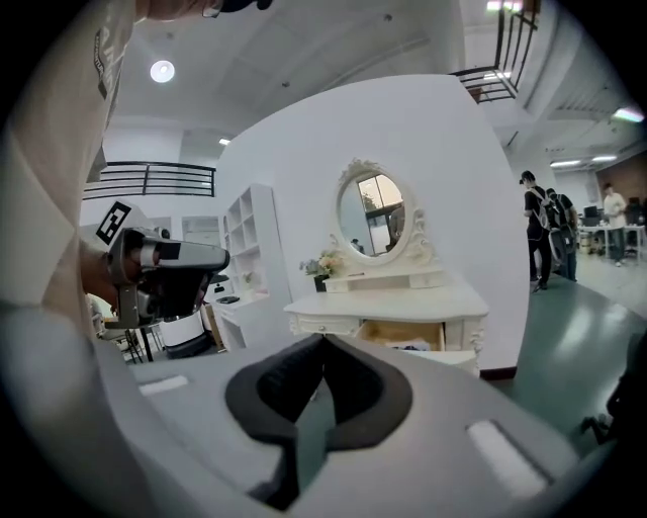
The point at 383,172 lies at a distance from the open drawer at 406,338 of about ninety-five centimetres.
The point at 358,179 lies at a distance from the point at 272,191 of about one hundred seven centimetres.
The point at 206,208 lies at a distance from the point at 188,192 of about sixty-eight centimetres.
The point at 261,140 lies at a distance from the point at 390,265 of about two hundred twenty-three centimetres.
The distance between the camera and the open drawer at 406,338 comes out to fifty-seven centimetres.
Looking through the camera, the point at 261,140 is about one hundred sixty-nine centimetres away.
